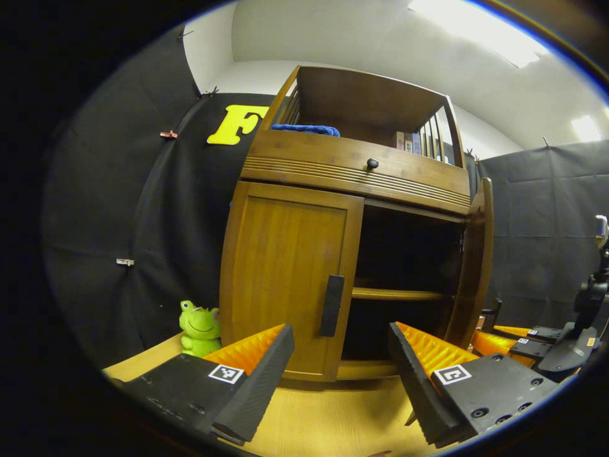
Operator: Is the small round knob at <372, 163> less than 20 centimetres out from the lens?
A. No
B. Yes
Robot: A.
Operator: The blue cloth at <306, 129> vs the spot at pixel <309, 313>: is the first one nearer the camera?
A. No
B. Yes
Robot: A.
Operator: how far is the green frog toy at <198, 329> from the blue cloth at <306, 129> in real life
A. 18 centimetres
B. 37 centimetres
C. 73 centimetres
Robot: C.
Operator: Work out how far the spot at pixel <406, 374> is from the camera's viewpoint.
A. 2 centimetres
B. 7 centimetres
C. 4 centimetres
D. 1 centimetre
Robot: B.
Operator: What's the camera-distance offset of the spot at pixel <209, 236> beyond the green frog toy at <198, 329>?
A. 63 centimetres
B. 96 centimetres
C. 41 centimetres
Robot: C.
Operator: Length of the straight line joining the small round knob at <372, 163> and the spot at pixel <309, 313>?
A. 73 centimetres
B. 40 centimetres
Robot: B.
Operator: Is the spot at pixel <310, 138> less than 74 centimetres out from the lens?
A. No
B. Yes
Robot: B.
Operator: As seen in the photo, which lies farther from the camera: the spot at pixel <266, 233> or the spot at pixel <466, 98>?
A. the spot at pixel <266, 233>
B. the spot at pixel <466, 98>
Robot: B.
